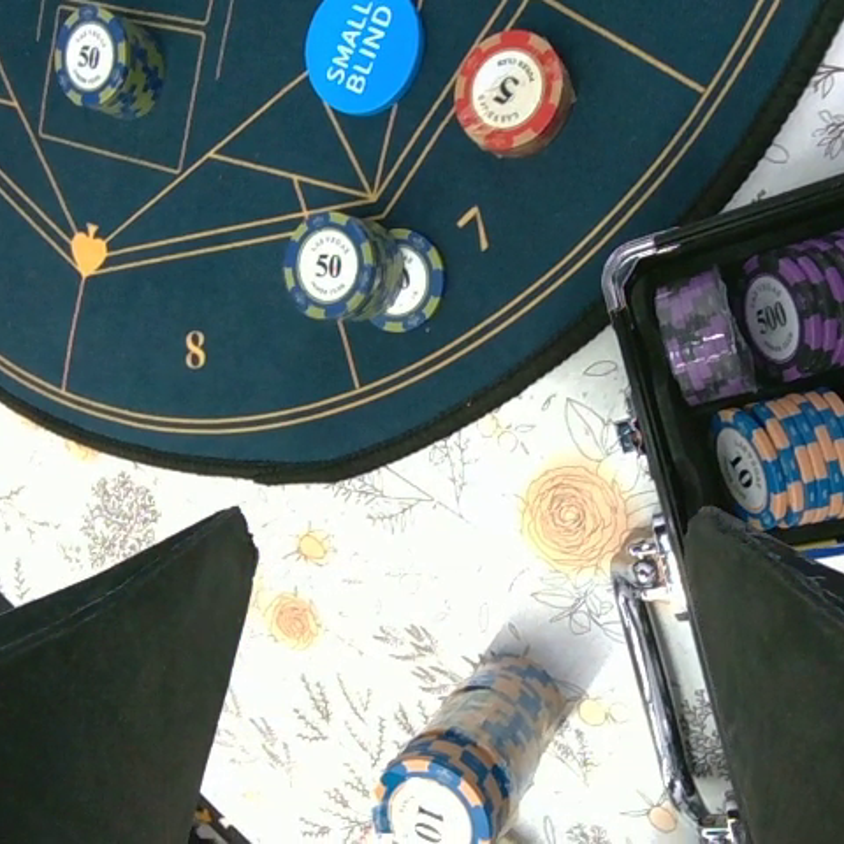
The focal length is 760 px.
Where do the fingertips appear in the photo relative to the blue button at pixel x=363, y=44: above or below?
Below.
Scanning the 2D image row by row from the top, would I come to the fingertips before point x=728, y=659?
Yes.
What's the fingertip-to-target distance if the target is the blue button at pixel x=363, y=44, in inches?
Approximately 8.8 in.
